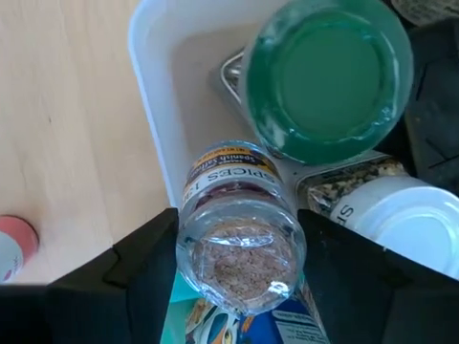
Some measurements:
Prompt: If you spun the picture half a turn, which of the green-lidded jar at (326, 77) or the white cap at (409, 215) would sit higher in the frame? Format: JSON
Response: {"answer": "the white cap"}

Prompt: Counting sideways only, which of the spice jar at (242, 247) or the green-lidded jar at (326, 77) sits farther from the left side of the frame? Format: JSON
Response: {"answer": "the green-lidded jar"}

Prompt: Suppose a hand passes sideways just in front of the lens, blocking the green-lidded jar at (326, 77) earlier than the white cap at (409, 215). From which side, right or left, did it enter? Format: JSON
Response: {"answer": "left"}

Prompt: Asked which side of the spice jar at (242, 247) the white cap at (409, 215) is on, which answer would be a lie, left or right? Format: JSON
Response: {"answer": "left"}

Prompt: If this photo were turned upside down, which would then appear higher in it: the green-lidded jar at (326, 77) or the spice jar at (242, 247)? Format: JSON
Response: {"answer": "the spice jar"}

